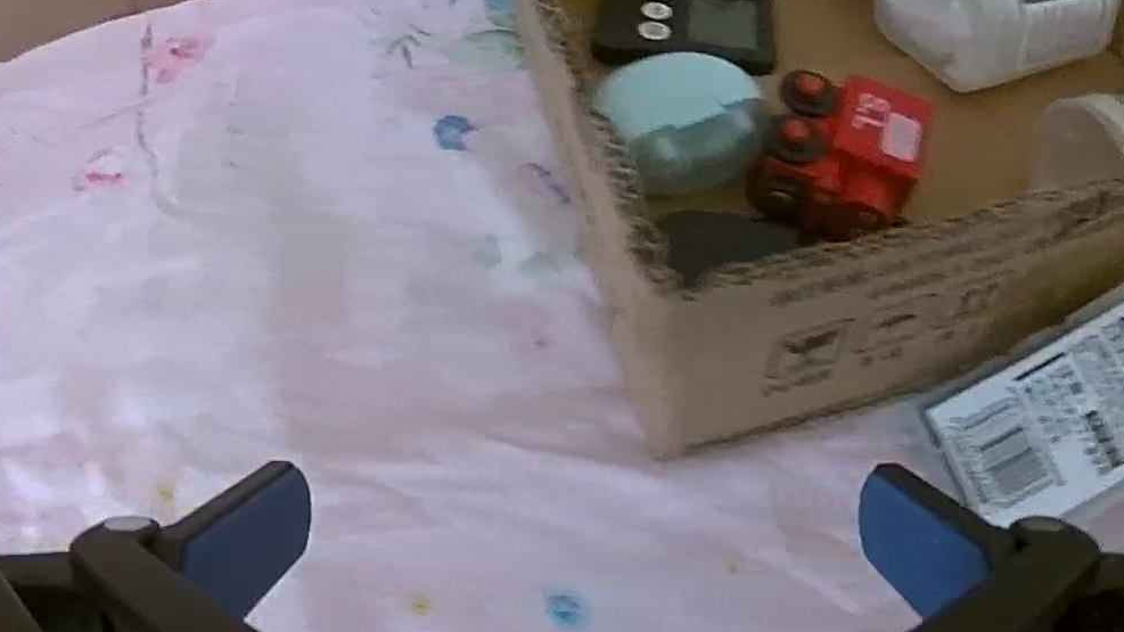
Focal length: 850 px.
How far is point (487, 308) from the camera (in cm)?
25.6
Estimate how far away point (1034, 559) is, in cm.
8.1
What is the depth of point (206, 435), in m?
0.225
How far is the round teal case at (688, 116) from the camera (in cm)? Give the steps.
Real span ≈ 4.6 cm
Endpoints: (652, 57), (728, 181)
Span in the image = √((728 - 652)² + (181 - 57)²) = 145 px
Distance = focal length × real span / span in the image = 850 × 4.6 / 145 = 27.0 cm
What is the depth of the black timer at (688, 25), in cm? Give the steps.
Real span ≈ 6.9 cm
Endpoints: (594, 19), (777, 31)
Span in the image = √((777 - 594)² + (31 - 19)²) = 183 px
Distance = focal length × real span / span in the image = 850 × 6.9 / 183 = 32.0 cm
